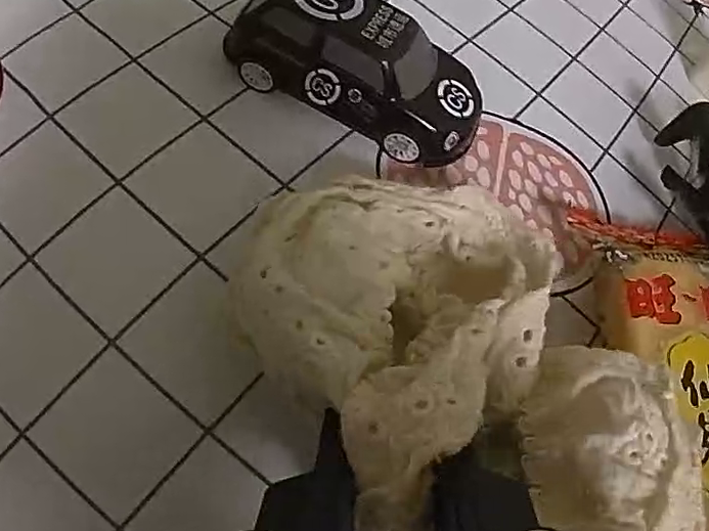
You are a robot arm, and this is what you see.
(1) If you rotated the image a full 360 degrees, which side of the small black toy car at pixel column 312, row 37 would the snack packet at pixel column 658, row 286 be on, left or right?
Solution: right
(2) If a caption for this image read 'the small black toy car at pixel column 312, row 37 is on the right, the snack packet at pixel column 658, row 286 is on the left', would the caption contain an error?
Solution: yes
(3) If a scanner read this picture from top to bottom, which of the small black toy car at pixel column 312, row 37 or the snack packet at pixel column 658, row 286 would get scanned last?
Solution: the snack packet
